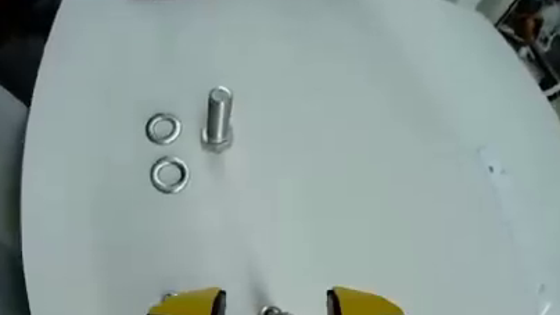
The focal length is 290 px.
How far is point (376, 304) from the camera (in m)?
0.09
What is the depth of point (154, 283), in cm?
21.4
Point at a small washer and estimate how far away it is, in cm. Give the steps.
Pixel: (162, 163)
Edge pixels: (151, 175), (189, 175)
Size in the image = 189 - 151 = 38 px
True size ≈ 3.6 cm
Depth = focal length × true size / size in the image = 290 × 3.6 / 38 = 27.5 cm
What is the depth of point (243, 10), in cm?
40.2
